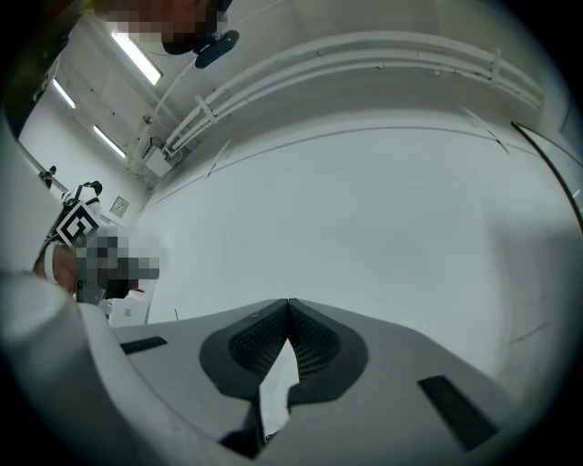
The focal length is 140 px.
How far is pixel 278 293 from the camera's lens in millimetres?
470

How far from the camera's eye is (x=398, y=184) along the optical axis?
1.617 ft

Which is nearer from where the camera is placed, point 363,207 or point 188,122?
point 363,207

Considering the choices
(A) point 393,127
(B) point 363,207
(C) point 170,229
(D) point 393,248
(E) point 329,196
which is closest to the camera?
(D) point 393,248

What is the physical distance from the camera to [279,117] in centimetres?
151.9

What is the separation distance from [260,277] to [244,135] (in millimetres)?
1962

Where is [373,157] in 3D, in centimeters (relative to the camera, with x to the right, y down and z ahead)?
(44.4, -39.8, 61.7)

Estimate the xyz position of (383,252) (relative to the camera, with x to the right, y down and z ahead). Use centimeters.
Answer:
(30.6, 7.1, 40.5)

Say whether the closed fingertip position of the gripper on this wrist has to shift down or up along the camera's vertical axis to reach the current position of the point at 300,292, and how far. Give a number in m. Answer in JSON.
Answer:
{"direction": "down", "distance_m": 0.157}

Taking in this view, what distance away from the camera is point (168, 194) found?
1.973 meters

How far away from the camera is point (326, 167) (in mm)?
703

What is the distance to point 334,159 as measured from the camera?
2.327 ft

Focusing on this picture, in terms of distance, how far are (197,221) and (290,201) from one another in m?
0.792

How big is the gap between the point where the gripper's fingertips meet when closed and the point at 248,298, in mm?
477

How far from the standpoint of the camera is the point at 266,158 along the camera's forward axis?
1005mm

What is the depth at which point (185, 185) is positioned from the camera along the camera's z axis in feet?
5.423

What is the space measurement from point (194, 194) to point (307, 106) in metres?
1.807

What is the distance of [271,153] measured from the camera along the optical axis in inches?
40.38

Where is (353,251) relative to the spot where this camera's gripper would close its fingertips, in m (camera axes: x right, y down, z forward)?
(0.223, 0.017, 0.338)

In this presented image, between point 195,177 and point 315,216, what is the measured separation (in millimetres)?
1874

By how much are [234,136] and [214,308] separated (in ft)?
7.504

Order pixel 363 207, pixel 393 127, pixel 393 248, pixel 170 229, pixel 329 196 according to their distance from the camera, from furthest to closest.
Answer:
pixel 170 229 → pixel 393 127 → pixel 329 196 → pixel 363 207 → pixel 393 248

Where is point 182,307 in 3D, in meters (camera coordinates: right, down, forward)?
(-0.626, 0.440, 0.616)

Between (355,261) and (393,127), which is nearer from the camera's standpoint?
(355,261)

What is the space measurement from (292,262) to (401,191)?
1.762 ft

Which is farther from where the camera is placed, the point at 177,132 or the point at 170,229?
the point at 177,132

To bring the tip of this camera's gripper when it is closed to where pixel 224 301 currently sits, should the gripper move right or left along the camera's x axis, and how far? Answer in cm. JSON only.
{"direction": "left", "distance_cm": 28.5}
